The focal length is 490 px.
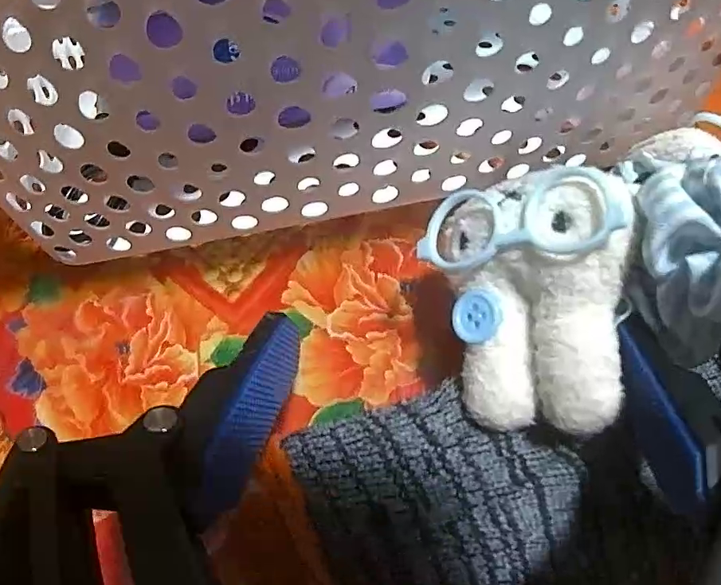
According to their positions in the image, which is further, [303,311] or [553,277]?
[303,311]

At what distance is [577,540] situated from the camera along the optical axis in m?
0.10

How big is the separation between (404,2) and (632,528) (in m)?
0.13

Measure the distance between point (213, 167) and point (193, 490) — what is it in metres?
0.08

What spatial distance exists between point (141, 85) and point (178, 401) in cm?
9.6

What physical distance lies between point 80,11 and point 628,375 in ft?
0.45

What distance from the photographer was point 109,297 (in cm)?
16.7

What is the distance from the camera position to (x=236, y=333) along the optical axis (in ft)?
0.52

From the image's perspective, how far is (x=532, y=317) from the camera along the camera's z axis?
4.27 inches

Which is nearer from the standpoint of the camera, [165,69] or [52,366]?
[165,69]

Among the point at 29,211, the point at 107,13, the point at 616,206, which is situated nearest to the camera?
the point at 107,13

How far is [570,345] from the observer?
100 millimetres

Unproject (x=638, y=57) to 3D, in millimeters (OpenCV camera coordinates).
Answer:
(77, -64, 109)

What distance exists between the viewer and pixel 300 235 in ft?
0.57

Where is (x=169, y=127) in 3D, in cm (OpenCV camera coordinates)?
(-4.7, -3.6, 10.6)

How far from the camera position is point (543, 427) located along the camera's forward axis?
4.35 inches

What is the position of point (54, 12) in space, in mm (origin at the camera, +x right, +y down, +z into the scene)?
(-63, -49, 71)

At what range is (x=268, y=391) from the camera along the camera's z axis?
0.359 feet

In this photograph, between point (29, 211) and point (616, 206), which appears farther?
point (29, 211)

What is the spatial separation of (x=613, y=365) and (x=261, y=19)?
103 millimetres

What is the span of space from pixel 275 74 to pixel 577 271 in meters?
0.08

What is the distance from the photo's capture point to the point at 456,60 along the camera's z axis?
3.96 inches

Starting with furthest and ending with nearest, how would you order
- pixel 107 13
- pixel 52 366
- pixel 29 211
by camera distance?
pixel 52 366
pixel 29 211
pixel 107 13
